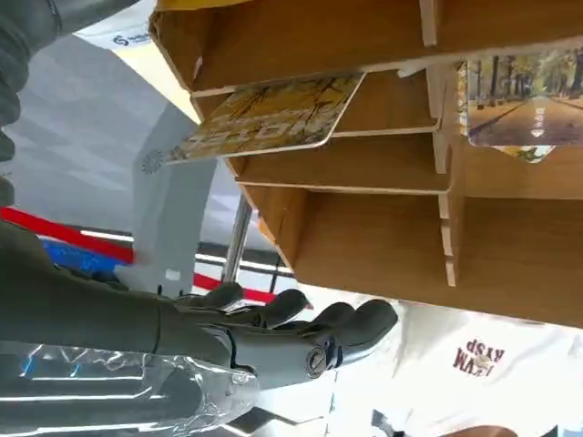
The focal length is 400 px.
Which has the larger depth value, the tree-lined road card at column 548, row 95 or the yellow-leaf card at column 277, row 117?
the tree-lined road card
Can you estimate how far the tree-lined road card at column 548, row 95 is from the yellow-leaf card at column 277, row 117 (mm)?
106 mm
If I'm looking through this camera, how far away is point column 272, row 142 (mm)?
100 mm
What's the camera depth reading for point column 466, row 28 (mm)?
109 mm
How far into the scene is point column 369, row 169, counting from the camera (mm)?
159 mm
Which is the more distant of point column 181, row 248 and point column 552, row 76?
point column 181, row 248
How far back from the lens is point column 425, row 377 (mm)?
628 mm
